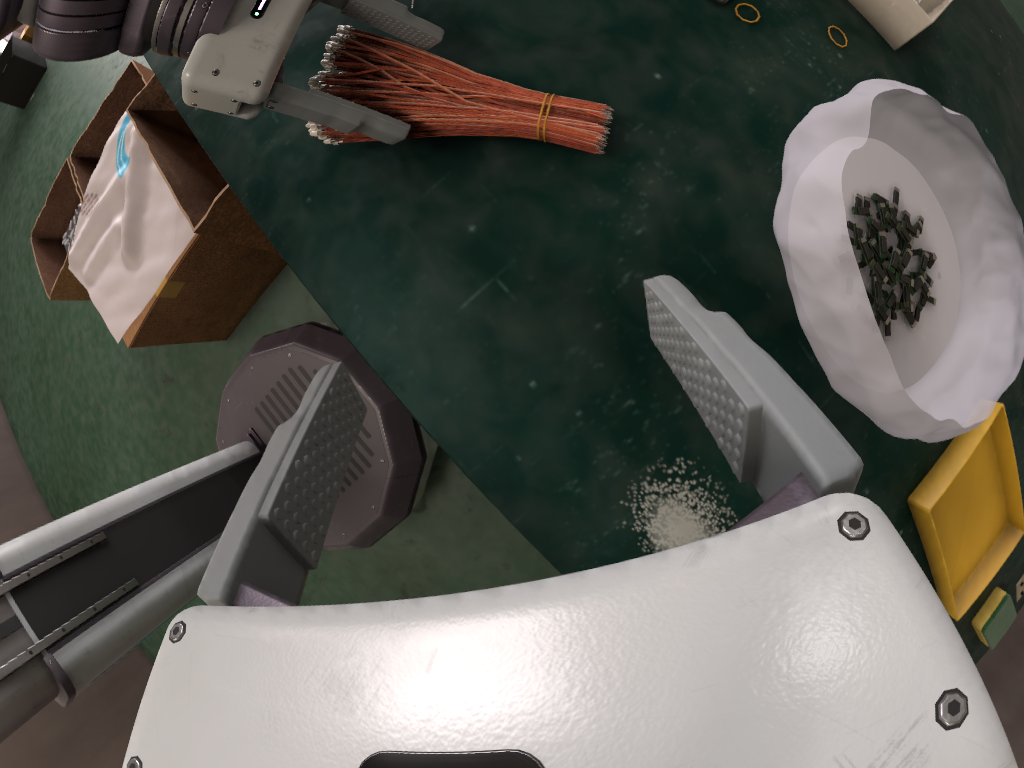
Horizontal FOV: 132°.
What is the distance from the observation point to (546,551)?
1.074 feet

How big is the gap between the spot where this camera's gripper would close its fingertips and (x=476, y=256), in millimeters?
178

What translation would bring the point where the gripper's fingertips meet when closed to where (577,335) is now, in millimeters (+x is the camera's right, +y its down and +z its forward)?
(51, -22, 160)

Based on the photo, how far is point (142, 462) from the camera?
1205 millimetres

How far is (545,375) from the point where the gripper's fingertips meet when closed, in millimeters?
168

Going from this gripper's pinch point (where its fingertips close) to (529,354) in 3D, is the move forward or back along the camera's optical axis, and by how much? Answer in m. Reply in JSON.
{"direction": "forward", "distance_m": 0.164}

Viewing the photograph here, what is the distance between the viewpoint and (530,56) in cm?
28.0

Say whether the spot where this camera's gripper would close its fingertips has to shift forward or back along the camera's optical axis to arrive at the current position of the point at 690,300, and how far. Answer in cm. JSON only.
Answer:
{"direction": "back", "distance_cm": 3.0}

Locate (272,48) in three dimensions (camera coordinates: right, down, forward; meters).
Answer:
(-0.127, -0.179, 0.164)

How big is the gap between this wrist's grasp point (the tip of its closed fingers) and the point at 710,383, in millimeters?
73

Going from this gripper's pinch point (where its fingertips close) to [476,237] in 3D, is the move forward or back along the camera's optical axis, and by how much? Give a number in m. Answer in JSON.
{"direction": "forward", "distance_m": 0.157}

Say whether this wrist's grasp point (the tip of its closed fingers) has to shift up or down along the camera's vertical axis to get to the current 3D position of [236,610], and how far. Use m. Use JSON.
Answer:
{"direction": "down", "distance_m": 0.046}

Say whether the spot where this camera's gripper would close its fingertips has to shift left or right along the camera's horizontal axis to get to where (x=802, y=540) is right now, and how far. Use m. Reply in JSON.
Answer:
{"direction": "right", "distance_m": 0.037}

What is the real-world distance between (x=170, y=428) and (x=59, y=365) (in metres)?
0.853

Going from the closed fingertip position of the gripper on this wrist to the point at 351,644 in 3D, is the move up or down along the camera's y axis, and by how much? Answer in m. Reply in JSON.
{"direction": "down", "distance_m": 0.043}

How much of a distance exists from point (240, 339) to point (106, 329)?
733mm

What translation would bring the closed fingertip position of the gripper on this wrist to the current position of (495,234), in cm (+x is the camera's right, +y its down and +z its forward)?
(-0.6, -9.4, 15.5)

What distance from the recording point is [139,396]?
1172 mm

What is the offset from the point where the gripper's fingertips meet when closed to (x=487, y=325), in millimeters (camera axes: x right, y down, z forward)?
(-12, -29, 164)

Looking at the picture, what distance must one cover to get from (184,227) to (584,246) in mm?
841
